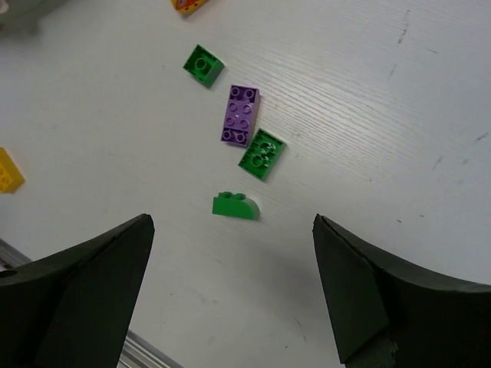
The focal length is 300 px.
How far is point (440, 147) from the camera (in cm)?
29.8
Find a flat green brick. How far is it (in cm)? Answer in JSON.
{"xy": [261, 154], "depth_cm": 32.7}
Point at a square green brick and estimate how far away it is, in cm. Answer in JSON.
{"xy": [203, 65], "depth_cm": 34.5}
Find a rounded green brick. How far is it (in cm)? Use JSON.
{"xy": [236, 205], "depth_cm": 32.6}
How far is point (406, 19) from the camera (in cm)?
29.8
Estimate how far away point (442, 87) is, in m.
0.294
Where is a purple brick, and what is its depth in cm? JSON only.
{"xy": [239, 115], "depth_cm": 32.9}
